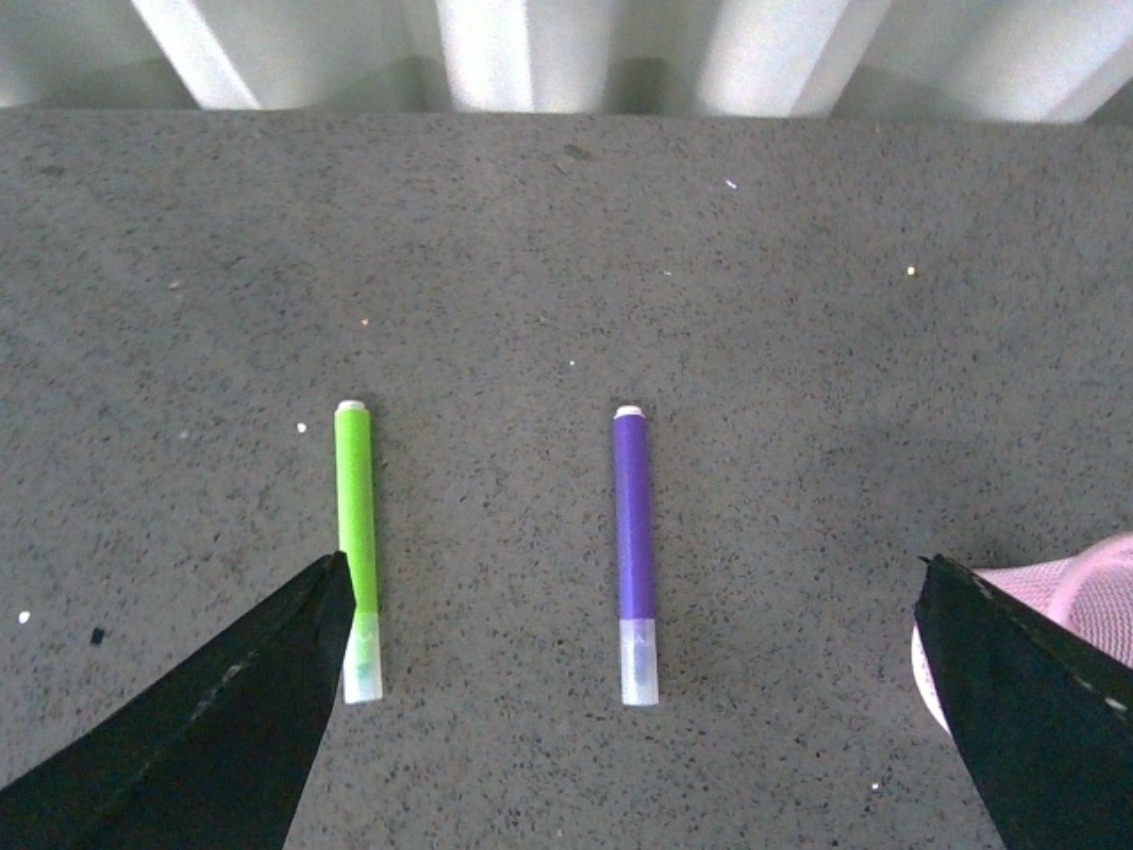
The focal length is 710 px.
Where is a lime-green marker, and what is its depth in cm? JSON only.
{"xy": [351, 417], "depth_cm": 32.5}
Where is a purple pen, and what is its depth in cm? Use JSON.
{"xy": [631, 452], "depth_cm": 32.7}
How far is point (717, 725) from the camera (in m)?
0.30
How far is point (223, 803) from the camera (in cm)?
7.0
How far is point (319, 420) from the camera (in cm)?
33.6
